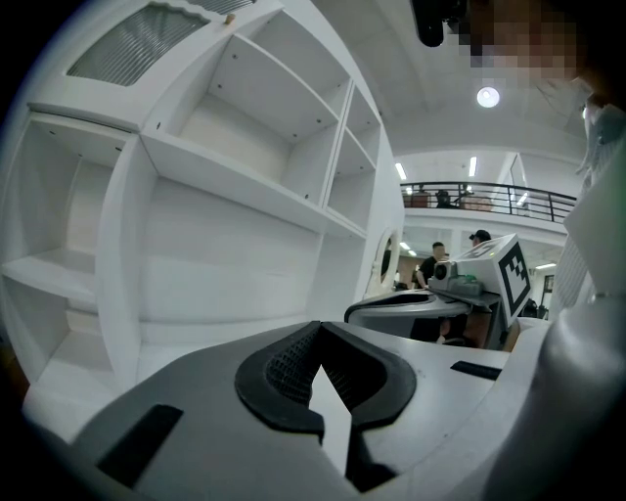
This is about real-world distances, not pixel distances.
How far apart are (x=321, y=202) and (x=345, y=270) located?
0.344 meters

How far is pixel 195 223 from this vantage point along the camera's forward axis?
367 millimetres

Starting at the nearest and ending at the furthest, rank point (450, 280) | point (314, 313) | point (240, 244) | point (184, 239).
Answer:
point (450, 280) → point (184, 239) → point (240, 244) → point (314, 313)

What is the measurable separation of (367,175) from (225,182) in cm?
57.7

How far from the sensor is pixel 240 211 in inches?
18.18

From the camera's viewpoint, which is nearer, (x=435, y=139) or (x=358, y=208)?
(x=358, y=208)

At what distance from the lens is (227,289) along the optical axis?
46.1 centimetres

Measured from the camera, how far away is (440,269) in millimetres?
139

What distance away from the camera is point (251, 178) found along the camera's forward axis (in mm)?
244

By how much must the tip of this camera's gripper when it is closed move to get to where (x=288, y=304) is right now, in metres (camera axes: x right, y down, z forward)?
(-0.133, 0.202, 0.547)

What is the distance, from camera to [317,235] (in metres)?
0.735

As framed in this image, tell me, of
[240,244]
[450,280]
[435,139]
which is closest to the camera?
[450,280]

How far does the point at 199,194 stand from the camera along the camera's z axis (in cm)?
35.9

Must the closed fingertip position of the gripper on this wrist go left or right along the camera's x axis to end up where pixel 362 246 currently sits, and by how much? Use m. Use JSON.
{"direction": "right", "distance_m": 0.186}

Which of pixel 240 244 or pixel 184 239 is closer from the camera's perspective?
pixel 184 239

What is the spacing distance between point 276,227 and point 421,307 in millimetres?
544

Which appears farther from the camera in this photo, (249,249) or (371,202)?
(371,202)

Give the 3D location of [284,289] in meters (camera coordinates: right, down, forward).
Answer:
(-0.136, 0.174, 0.635)

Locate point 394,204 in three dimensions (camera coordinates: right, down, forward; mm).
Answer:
(964, -556, 1629)

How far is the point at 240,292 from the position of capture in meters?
0.495

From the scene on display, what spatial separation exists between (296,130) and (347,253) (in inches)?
20.99

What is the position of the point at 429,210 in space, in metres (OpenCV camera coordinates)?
(2.687, -0.914, 2.906)

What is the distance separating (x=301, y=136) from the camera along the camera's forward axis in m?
0.485

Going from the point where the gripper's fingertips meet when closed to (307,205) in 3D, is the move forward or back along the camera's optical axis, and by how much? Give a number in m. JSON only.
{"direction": "forward", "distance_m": 0.238}

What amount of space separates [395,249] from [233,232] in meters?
1.923

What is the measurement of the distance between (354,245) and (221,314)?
0.581 metres

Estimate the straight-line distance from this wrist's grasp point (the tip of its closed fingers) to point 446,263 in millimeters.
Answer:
143
